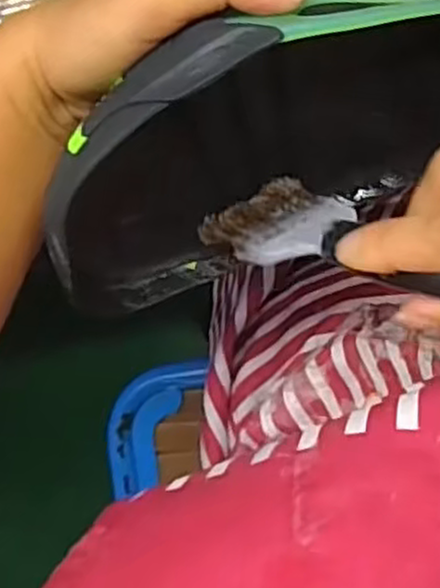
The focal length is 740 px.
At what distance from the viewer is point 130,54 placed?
9.36 inches

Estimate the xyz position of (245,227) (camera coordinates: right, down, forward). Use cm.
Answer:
(1.0, -2.6, 27.9)

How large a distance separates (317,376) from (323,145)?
0.12m

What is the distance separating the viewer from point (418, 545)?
200mm

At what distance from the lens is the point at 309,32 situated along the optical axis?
0.22 meters

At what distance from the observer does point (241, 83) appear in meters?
0.26

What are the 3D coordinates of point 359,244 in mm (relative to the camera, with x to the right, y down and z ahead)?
(44, -15, 228)

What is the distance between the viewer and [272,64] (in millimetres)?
248

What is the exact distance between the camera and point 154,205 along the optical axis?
29.5cm

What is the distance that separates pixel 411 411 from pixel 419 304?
0.04 metres

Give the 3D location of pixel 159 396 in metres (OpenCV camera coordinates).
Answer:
(-0.044, 0.075, 0.608)

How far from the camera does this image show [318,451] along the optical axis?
240 millimetres

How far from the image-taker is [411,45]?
237 millimetres

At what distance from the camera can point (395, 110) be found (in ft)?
0.87
